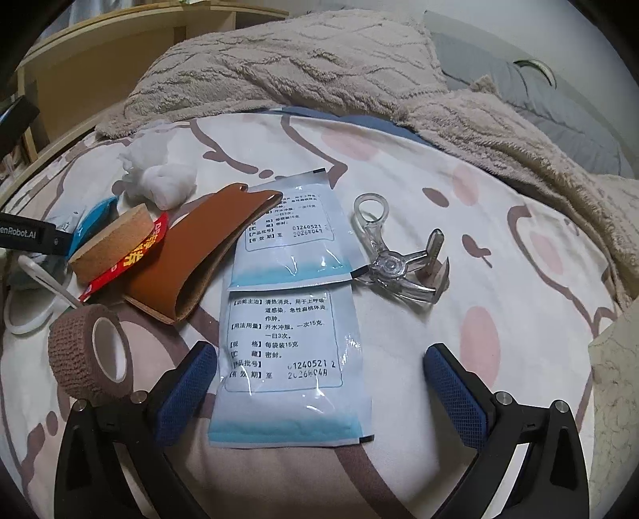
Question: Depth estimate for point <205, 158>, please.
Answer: roughly 19 centimeters

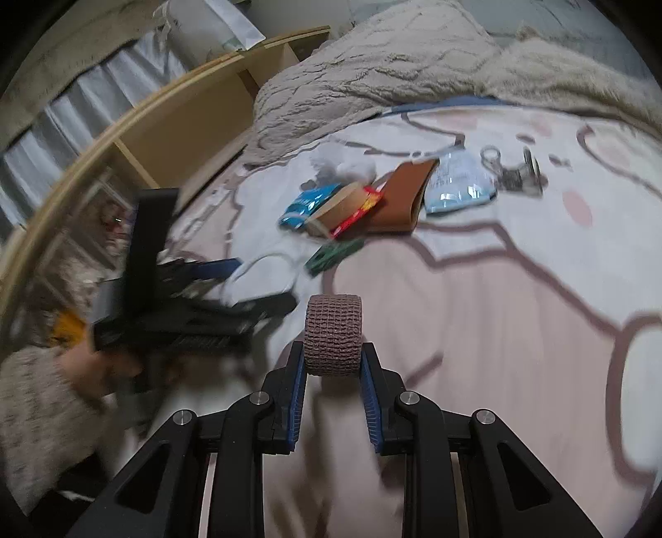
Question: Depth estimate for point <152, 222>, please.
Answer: roughly 12 centimeters

